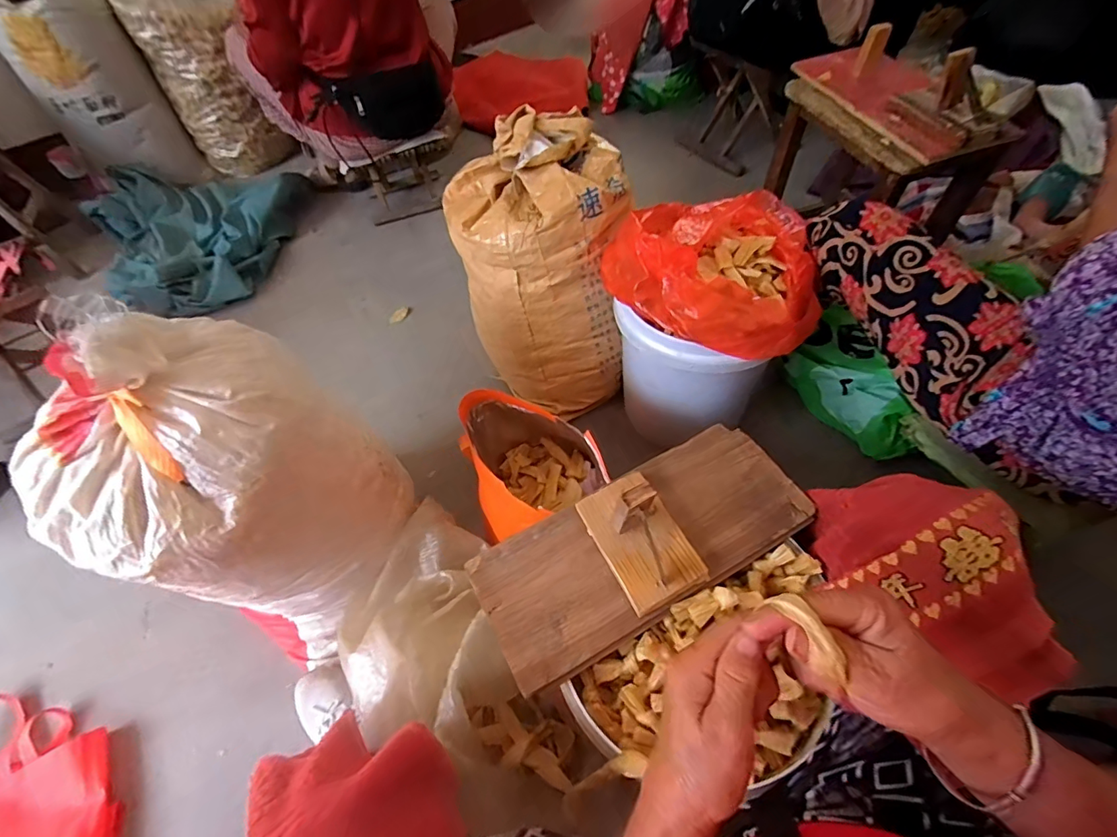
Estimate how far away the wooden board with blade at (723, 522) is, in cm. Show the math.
Edges: (495, 634), (773, 460)
Real size: about 35.2 cm
Size in pixels = sqrt((773 - 495)^2 + (634 - 460)^2) = 328 px
Focal length: about 490 px
Distance from the camera = focal length * real size / size in pixels = 490 * 35.2 / 328 = 52.6 cm
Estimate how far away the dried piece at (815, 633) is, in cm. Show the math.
Edges: (775, 595), (845, 686)
Real size: about 6.6 cm
Size in pixels = sqrt((845 - 775)^2 + (686 - 595)^2) = 115 px
Distance from the camera = focal length * real size / size in pixels = 490 * 6.6 / 115 = 28.1 cm
